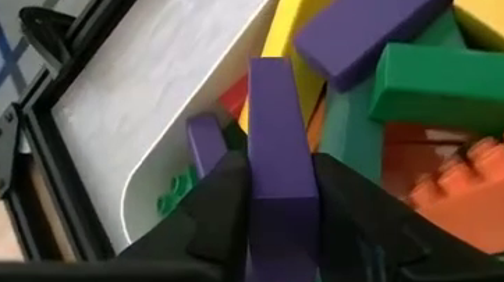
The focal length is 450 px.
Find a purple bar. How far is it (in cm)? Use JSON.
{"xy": [277, 171], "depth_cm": 9.2}
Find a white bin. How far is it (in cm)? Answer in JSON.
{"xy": [167, 153], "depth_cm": 21.3}
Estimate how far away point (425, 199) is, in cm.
14.5
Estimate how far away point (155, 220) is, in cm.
22.2
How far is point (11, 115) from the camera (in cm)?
38.4
